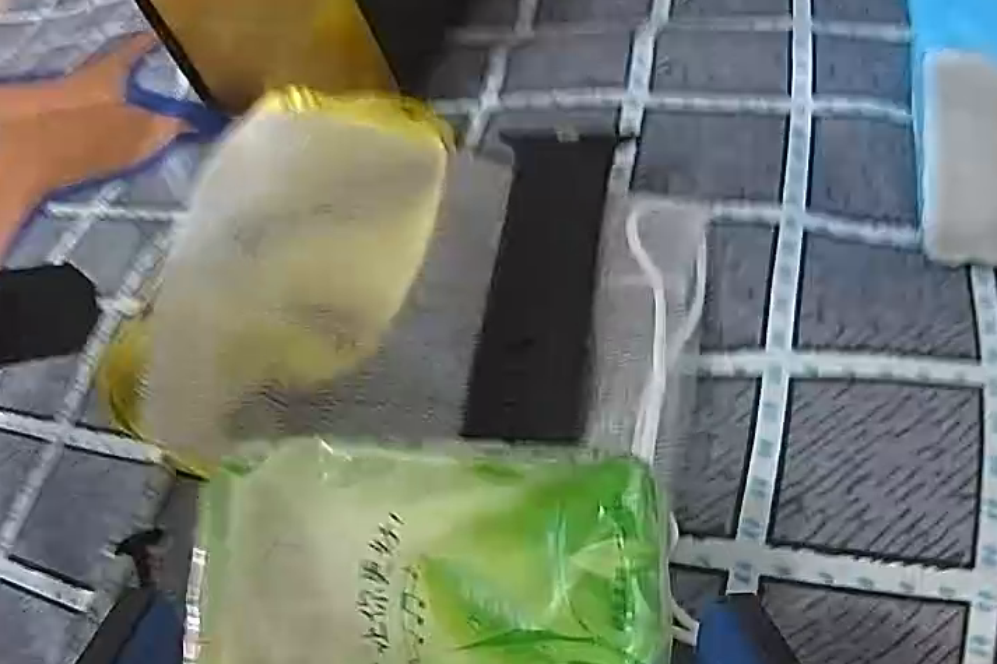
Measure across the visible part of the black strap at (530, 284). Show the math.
Real size ≈ 2.2 cm
Edges: (491, 278), (596, 295)
Size in pixels = √((596 − 491)² + (295 − 278)²) = 106 px
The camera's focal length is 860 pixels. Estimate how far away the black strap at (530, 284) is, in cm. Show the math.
Depth = focal length × real size ÷ size in pixels = 860 × 2.2 ÷ 106 = 17.8 cm
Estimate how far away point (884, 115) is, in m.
0.18
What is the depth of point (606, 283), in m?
0.17
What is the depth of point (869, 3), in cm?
20.5
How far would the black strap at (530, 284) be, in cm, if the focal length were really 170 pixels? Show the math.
Depth = focal length × real size ÷ size in pixels = 170 × 2.2 ÷ 106 = 3.5 cm
